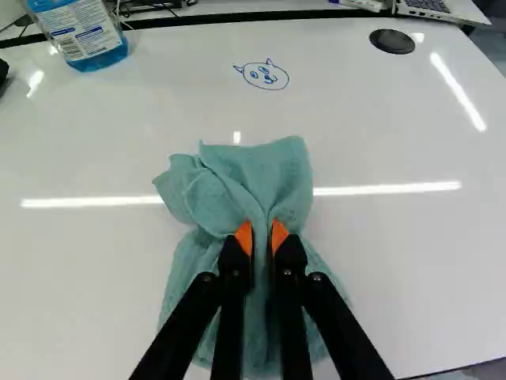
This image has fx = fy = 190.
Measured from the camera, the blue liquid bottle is 29.8 cm away.
